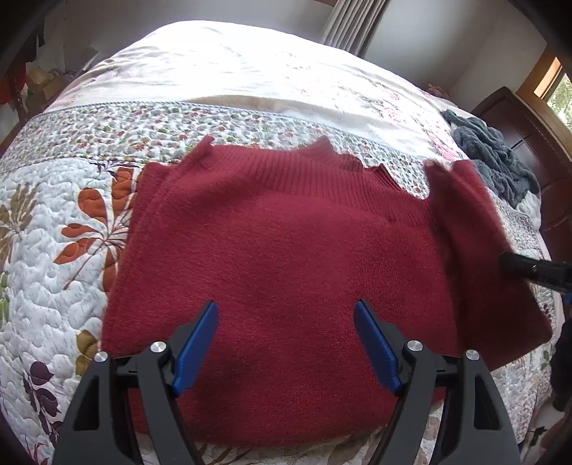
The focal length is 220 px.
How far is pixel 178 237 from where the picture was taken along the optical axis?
15.3 cm

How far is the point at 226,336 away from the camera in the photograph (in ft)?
0.44

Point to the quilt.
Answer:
[54,272]

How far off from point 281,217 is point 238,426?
17.3 centimetres

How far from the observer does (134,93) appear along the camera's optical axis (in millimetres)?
269

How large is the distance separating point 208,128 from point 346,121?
268 millimetres

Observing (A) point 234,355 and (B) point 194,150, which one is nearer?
(A) point 234,355

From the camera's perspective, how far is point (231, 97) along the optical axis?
1.005 ft

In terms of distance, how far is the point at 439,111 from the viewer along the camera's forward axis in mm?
716

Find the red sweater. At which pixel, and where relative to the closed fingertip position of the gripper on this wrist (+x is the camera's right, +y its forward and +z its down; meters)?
(286, 258), offset (0.001, 0.046, -0.023)

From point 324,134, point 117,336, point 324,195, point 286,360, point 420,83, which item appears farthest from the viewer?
point 420,83

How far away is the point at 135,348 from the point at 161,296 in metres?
0.04

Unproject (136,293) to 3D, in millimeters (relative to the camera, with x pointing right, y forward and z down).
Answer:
(-102, 121, 34)

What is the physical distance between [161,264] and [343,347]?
5.87 inches

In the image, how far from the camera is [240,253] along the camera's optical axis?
0.17 m

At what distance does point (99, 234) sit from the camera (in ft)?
0.48

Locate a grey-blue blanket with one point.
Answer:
[496,157]

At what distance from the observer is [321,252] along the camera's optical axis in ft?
0.62

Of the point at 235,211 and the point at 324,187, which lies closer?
the point at 235,211

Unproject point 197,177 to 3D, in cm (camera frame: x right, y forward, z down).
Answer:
(-8.1, 18.5, -6.1)
